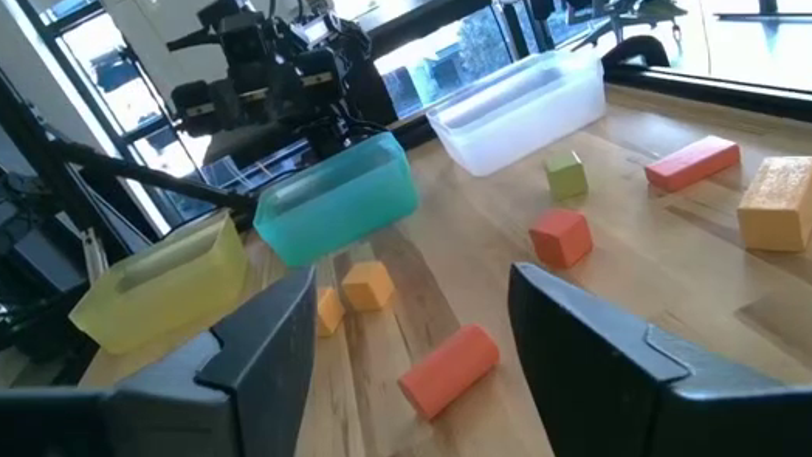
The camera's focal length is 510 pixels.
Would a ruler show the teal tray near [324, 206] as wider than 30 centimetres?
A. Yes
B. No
B.
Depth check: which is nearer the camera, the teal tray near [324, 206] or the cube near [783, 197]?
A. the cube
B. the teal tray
A.
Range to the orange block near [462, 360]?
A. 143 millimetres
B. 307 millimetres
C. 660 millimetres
B.
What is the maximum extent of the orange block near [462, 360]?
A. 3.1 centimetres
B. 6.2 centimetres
B.
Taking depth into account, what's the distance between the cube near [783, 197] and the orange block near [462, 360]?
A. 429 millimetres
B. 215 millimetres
B.
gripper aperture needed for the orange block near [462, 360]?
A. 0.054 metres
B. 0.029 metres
B.
